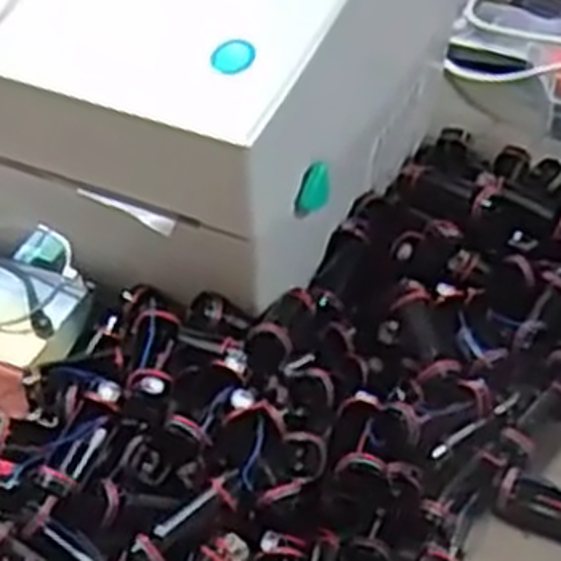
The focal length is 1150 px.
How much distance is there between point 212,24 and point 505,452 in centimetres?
21.1

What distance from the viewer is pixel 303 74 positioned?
1.479 feet

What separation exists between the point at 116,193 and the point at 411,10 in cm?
16.1

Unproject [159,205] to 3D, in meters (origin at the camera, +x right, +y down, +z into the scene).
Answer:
(-0.049, -0.030, 0.467)

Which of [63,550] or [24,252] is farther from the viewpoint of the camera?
[24,252]

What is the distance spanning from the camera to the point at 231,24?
46.9cm

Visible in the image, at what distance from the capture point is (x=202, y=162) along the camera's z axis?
0.447 meters

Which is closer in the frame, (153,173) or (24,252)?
(153,173)

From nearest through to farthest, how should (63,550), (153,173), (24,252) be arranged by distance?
(63,550) → (153,173) → (24,252)

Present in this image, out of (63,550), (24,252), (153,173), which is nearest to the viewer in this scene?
(63,550)

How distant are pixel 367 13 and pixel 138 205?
0.409 ft

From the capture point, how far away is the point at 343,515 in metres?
0.435

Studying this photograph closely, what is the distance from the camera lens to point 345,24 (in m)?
0.468

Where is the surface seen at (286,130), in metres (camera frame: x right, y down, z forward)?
(0.002, -0.058, 0.450)

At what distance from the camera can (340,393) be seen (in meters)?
0.448

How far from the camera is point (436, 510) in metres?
0.439

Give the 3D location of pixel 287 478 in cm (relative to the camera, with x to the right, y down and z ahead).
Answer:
(0.3, 7.3, 41.9)

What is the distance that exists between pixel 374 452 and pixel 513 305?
0.381 feet

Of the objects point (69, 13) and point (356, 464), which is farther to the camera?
point (69, 13)

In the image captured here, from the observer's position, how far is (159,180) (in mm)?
462

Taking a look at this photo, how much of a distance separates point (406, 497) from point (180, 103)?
178 millimetres

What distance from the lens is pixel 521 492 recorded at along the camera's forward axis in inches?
17.62

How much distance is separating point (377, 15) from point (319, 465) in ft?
0.645
